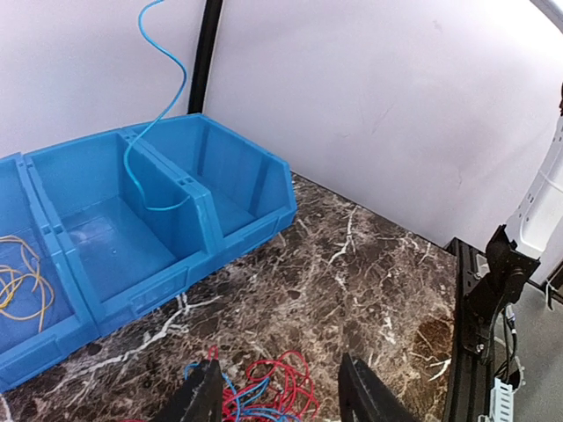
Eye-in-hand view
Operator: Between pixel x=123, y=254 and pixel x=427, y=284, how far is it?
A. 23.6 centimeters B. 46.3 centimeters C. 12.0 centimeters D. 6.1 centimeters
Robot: B
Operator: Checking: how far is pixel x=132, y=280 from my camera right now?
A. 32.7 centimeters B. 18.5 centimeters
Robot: A
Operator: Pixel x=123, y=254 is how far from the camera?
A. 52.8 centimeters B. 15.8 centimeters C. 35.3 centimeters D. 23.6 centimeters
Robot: C
